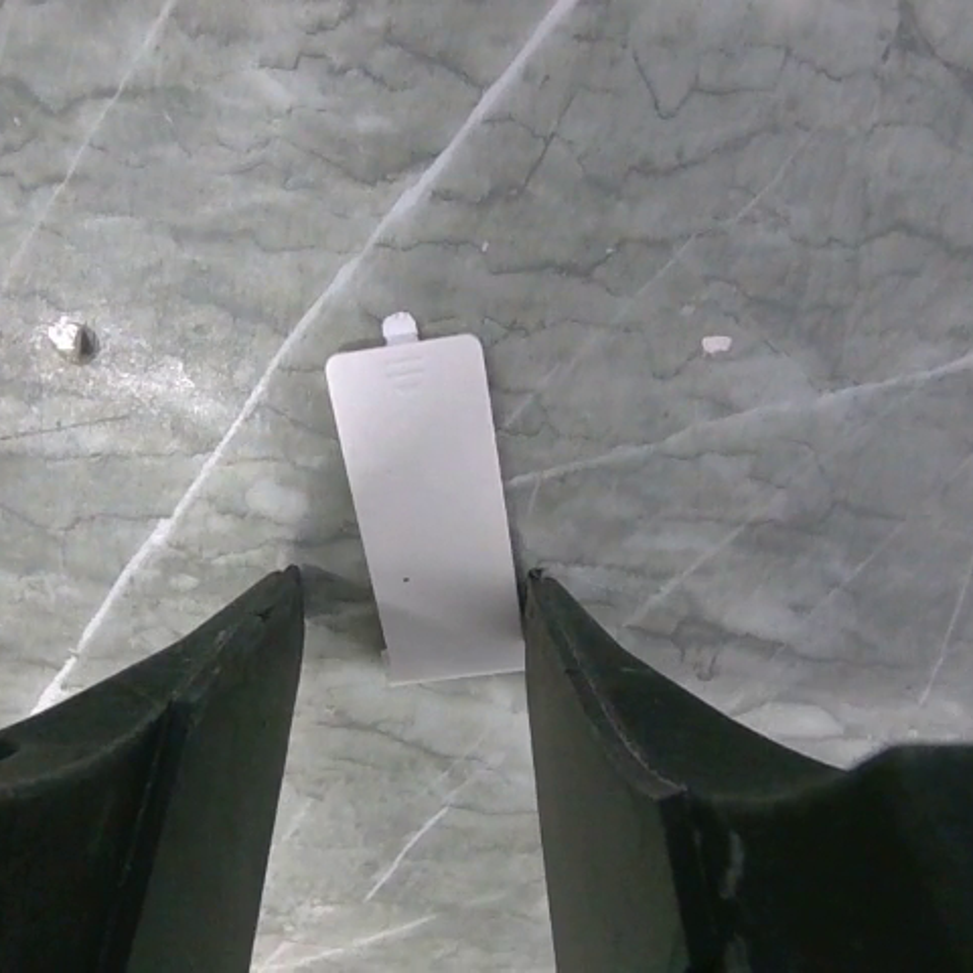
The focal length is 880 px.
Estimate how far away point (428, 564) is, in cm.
14.8
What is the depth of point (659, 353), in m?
0.134
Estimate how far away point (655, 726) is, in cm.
8.3
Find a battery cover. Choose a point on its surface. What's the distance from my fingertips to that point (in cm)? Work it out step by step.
Where the fingertips would meet: at (409, 593), depth ≈ 14.9 cm
Battery cover: at (430, 477), depth ≈ 14.2 cm
Ahead = object depth − fingertip depth = 14.2 − 14.9 = -0.7 cm
Right of the fingertips ≈ 0.4 cm
Down from the fingertips ≈ -1.9 cm
Straight-line distance = √(ahead² + right² + down²) = √((-0.7)² + 0.4² + (-1.9)²) = 2.1 cm
